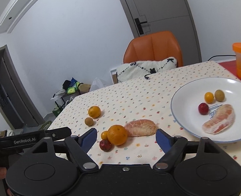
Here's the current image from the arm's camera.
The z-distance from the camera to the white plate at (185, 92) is 0.251 meters.
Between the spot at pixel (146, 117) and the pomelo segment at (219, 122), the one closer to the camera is the pomelo segment at (219, 122).
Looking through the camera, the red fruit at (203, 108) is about 0.197 meters away.
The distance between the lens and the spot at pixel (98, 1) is 1.254 meters.
